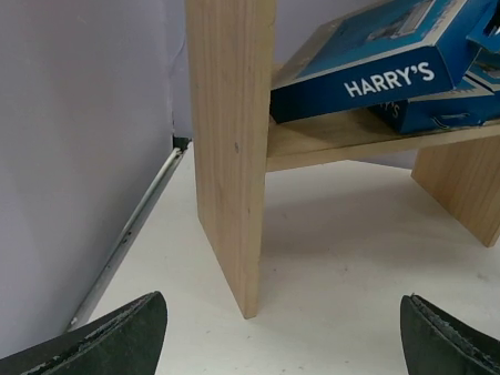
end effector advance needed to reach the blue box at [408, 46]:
206 mm
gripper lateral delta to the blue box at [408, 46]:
right 74 mm
